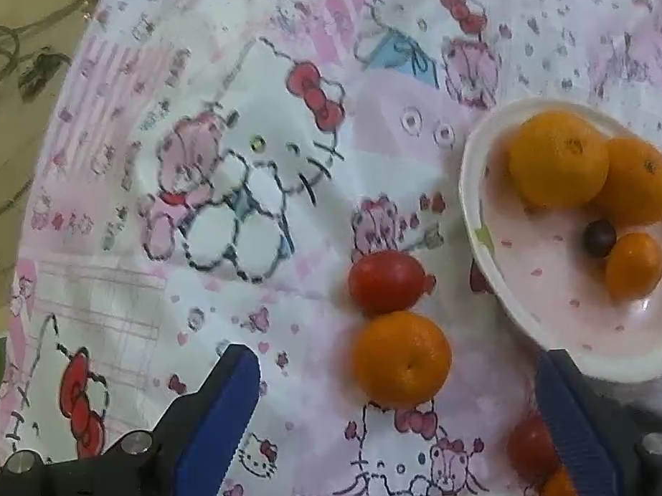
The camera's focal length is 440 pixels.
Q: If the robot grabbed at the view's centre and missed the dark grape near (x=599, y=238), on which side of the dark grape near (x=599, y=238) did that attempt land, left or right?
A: left
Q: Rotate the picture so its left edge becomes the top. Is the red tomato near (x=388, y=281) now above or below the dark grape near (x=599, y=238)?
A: above
